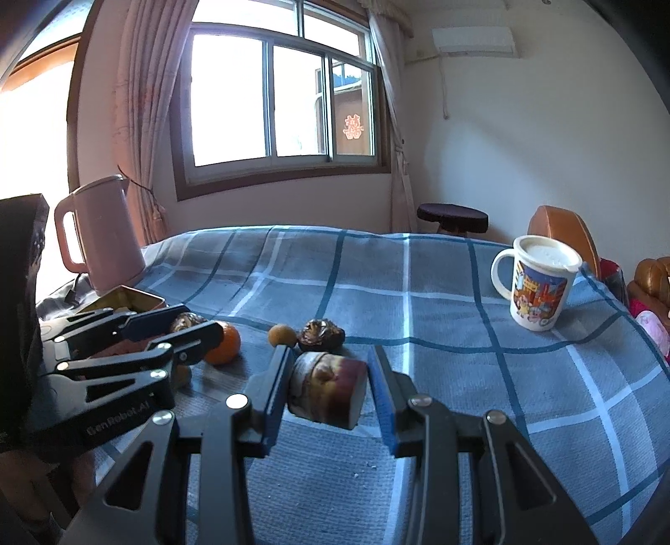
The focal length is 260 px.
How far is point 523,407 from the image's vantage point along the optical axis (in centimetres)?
15.4

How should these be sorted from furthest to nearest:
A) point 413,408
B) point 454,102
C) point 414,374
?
point 454,102 > point 414,374 > point 413,408

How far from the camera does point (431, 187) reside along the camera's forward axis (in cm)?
228.0

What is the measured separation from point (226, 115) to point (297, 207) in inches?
29.71

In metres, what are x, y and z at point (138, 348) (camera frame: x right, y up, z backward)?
(-0.159, -0.052, -0.170)

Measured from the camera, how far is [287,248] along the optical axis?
41.1 centimetres

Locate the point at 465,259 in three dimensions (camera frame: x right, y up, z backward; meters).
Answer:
(0.203, 0.040, -0.338)

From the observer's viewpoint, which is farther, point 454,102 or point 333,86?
point 454,102

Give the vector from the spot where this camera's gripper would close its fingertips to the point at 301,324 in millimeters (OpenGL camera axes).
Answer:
(-31, -6, -162)

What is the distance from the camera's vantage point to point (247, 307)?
315 millimetres

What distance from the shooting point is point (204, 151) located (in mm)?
1136

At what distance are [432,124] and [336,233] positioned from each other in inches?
93.90

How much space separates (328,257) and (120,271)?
1.351 ft

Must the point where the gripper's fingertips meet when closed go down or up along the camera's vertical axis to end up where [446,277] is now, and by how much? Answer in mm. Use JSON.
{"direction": "up", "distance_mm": 50}

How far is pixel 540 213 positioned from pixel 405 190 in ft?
4.53

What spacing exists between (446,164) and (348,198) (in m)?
1.10

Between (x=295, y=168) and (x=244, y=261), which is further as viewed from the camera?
(x=295, y=168)

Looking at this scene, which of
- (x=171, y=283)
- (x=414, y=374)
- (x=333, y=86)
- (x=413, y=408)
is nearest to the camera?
(x=413, y=408)

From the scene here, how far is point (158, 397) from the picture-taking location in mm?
84

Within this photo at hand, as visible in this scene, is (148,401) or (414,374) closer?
(148,401)

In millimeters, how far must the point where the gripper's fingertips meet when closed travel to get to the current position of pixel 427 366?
127

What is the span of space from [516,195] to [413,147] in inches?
44.15

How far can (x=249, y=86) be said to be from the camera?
45.38 inches

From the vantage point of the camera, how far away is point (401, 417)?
0.07 metres

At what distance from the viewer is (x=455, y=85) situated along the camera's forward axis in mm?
1604

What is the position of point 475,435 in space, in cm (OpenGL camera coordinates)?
(4.7, -4.7, -6.1)

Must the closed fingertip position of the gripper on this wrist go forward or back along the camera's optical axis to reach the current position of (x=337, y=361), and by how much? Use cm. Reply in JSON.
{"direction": "back", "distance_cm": 1.8}
